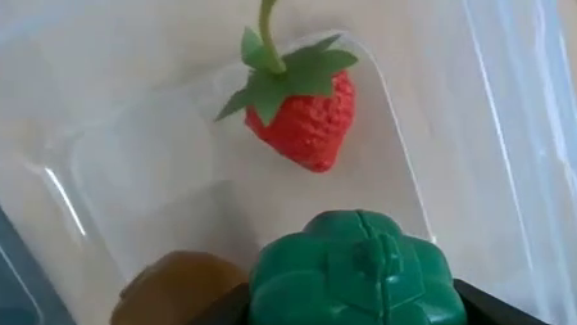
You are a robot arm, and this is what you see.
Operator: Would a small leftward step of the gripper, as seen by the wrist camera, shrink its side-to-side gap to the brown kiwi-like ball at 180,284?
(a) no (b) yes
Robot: (b)
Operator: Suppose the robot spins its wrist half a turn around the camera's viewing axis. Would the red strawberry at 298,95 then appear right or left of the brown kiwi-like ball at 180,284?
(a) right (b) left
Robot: (b)
